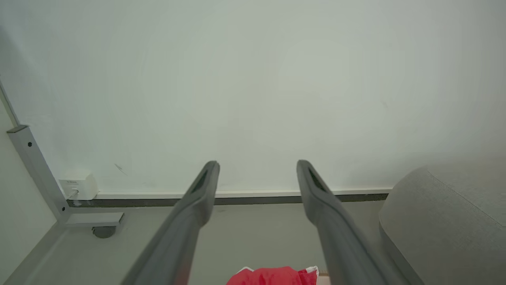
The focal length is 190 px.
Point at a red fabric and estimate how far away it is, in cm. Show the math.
Location: (273, 275)
Edge pixels: (233, 275), (318, 275)
Apparent size = 318 - 233 = 85 px
Actual size: about 18.4 cm
Depth = focal length * actual size / apparent size = 190 * 18.4 / 85 = 41.1 cm
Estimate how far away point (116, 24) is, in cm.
47.1
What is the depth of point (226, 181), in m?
0.739
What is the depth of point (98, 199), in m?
0.688
